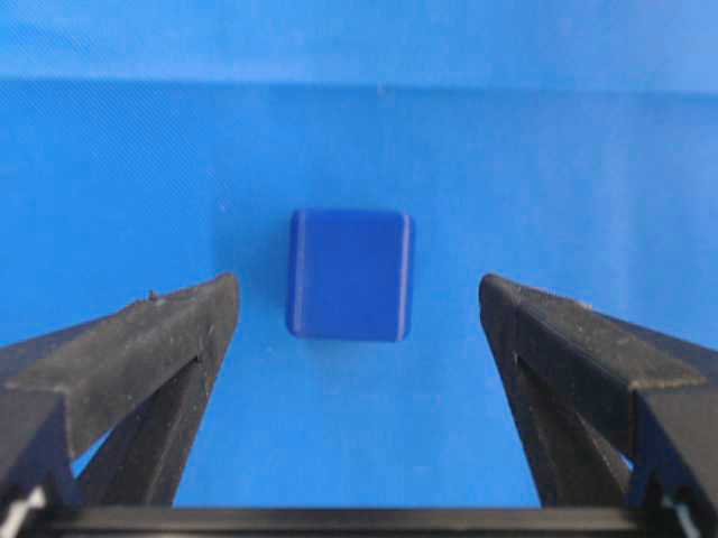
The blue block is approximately 4 cm in width.
